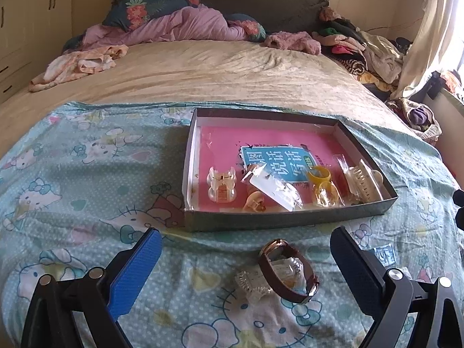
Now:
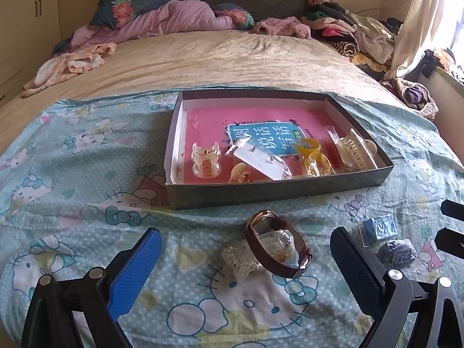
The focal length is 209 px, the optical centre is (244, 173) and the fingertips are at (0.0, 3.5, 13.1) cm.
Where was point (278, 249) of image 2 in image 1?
[288, 275]
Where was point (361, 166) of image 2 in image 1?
[367, 196]
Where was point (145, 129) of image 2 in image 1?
[158, 145]
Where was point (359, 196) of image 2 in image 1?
[363, 225]
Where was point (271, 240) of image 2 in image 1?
[282, 267]
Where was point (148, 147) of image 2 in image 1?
[162, 165]
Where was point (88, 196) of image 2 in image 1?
[100, 210]
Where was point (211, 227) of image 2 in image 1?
[225, 252]
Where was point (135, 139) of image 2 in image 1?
[148, 155]
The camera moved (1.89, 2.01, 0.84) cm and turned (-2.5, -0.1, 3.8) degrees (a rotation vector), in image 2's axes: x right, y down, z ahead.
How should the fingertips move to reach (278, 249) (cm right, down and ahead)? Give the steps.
In image 1: (288, 275)
Lens distortion: too large to triangulate
Depth ≈ 17.7 cm
Right of the camera ≈ 3.1 cm
Down from the camera ≈ 6.8 cm
From the fingertips = (right, down, depth) − fingertips = (3.1, 6.8, 17.7) − (0.0, 3.5, 13.1) = (3.1, 3.3, 4.6) cm
Would the fingertips close on that exact spot? no
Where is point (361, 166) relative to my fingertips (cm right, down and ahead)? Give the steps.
In image 1: (367, 196)
Lens distortion: too large to triangulate
Depth ≈ 26.7 cm
Right of the camera ≈ 16.8 cm
Down from the camera ≈ -1.0 cm
From the fingertips = (right, down, depth) − fingertips = (16.8, -1.0, 26.7) − (0.0, 3.5, 13.1) = (16.8, -4.5, 13.6) cm
Would the fingertips close on that exact spot? no
